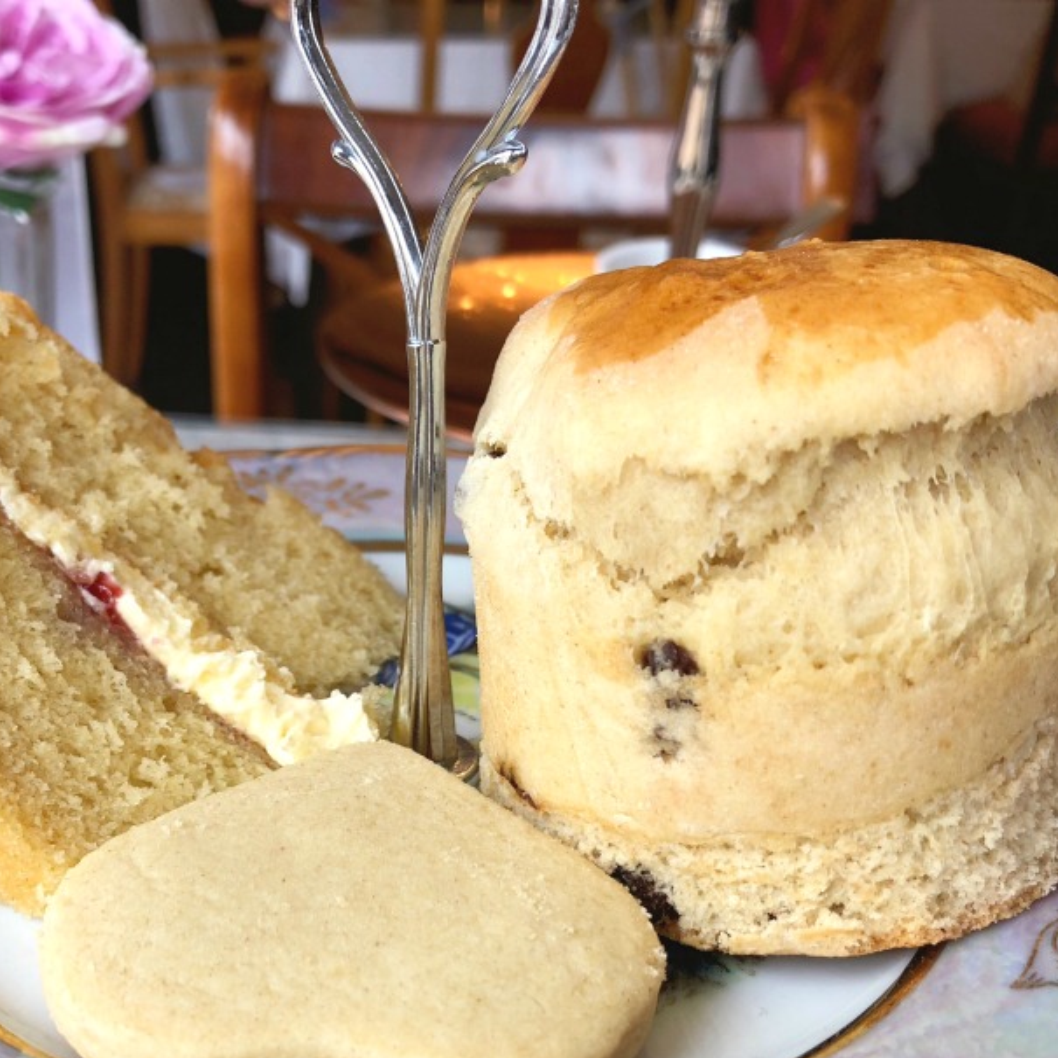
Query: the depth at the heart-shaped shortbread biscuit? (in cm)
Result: 22.0 centimetres or so.
